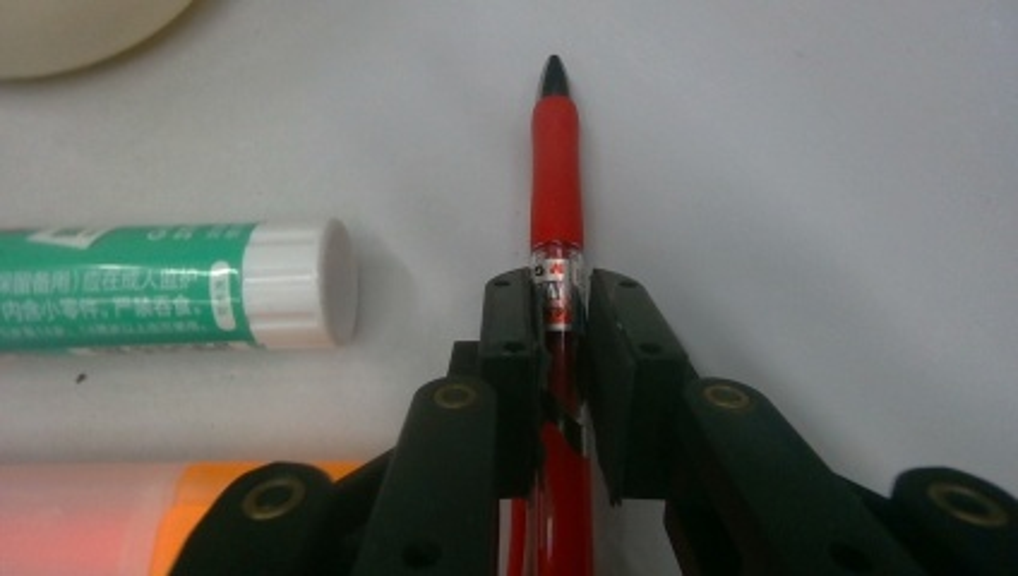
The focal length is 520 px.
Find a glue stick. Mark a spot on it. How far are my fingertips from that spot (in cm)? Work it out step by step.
Where the fingertips would meet: at (549, 318), depth ~ 11.2 cm
Glue stick: at (210, 284), depth ~ 9.1 cm
Forward = object depth - fingertip depth = 9.1 - 11.2 = -2.1 cm
Right of the fingertips ~ -6.1 cm
Down from the fingertips ~ -0.7 cm
Straight-line distance = sqrt(forward**2 + right**2 + down**2) = sqrt((-2.1)**2 + (-6.1)**2 + (-0.7)**2) = 6.5 cm
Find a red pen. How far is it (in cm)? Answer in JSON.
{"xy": [553, 553], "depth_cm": 7.6}
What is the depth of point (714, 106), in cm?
13.7
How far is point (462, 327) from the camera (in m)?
0.114
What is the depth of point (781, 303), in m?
0.118
